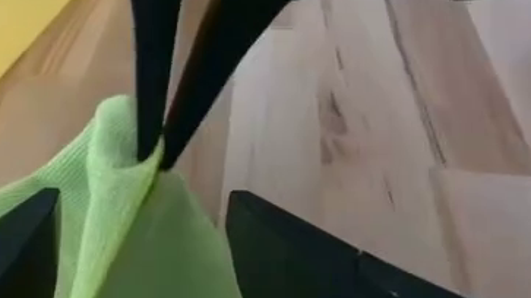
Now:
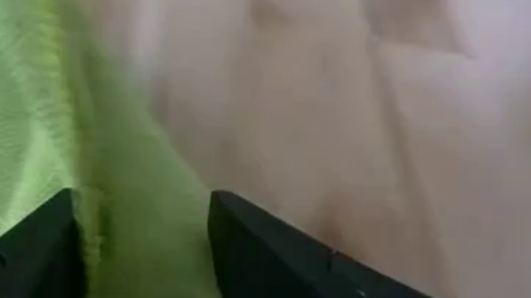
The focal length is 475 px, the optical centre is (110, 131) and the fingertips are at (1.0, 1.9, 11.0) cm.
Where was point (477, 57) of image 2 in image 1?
out of view
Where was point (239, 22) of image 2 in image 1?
[310, 161]
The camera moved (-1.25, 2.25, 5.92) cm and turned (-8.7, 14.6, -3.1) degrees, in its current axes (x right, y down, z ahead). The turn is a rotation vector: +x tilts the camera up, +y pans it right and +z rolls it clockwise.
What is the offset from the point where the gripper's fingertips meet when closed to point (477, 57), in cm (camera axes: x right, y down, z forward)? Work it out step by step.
Same point in image 1: out of view, so can't triangulate
Depth by eye: about 17.6 cm
Right of the camera: about 13.8 cm
Down from the camera: about -2.8 cm
From the fingertips = (right, down, depth) - fingertips = (13.8, -2.8, 17.6) - (1.0, 1.9, 11.0) = (12.8, -4.7, 6.6) cm
Between the fingers? no
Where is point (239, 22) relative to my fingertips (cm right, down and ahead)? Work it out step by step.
Same point in image 1: (310, 161)
Lens distortion: small
Without the rotation = (310, 161) rotated by (8.7, -14.6, 3.1) degrees = (179, 96)
Shift in y = 96 - 22 = 74 px
Pixels from centre = 96 - 131 = -35 px
Depth = (focal length * move down - pixels from centre * move ahead) / shift = (475 * 2.25 - (-35) * 5.92) / 74 = (1068.75 - (-207.2)) / 74 = 1275.95 / 74 = 17.2 cm
Right of the camera = (x - centre x) * depth / focal length = (239 - 110) * 17.2 / 475 = 4.7 cm
Down from the camera = (y - centre y) * depth / focal length = (22 - 131) * 17.2 / 475 = -3.9 cm
From the fingertips = (right, down, depth) - fingertips = (4.7, -3.9, 17.2) - (1.0, 1.9, 11.0) = (3.7, -5.8, 6.2) cm
Between the fingers? no
